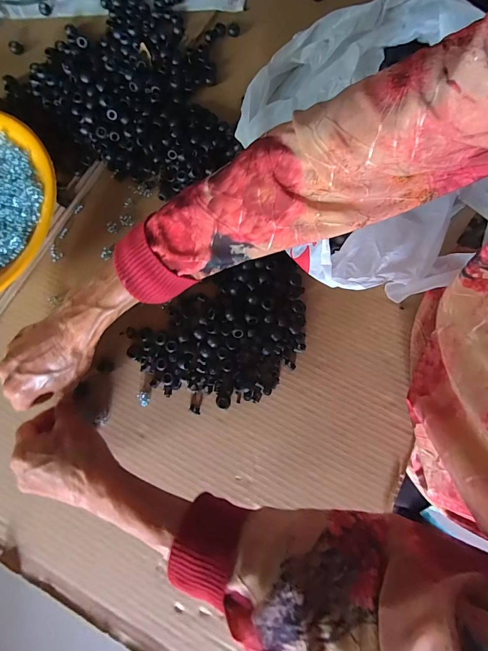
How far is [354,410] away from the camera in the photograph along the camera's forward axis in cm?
38.2

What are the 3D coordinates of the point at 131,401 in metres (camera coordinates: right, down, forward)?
(-0.121, 0.073, 0.380)

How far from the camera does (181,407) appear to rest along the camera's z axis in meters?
0.381

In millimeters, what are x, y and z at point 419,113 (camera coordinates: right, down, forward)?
(90, -110, 158)

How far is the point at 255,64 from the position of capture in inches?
15.99

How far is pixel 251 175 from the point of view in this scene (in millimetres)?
210

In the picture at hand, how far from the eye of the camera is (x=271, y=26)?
404mm

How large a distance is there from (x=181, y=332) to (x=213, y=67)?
347 millimetres

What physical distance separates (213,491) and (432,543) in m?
0.191

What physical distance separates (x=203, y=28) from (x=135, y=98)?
0.497 ft

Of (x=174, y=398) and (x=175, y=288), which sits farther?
(x=174, y=398)

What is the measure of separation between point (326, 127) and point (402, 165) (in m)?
0.050

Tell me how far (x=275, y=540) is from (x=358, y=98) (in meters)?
0.299

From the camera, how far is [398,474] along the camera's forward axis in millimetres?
376

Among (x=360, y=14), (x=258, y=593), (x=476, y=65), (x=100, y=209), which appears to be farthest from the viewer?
(x=100, y=209)

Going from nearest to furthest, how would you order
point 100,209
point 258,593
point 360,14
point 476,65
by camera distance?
1. point 476,65
2. point 258,593
3. point 360,14
4. point 100,209

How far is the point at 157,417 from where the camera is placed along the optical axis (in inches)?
14.97

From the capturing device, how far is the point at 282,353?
378 mm

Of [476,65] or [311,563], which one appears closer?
[476,65]

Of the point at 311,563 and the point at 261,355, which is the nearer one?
the point at 311,563

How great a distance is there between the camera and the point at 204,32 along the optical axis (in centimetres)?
38.8

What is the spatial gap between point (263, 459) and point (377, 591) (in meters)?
0.148

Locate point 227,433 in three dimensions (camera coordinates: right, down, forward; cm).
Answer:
(-1.8, 10.4, 38.1)
